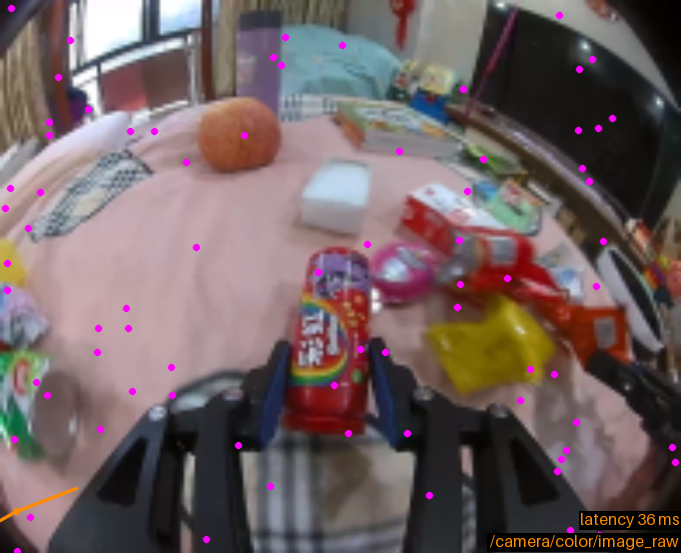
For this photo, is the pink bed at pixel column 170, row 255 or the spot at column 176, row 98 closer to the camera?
pink bed at pixel column 170, row 255

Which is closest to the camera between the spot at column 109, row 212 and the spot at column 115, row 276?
spot at column 115, row 276

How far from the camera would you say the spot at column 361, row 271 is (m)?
0.127

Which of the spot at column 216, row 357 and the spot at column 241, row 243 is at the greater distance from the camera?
spot at column 241, row 243

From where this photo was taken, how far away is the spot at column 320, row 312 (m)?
0.112

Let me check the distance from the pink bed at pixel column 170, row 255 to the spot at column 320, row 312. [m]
0.129

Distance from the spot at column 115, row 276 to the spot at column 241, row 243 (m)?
0.104

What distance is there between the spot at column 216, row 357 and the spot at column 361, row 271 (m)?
0.088

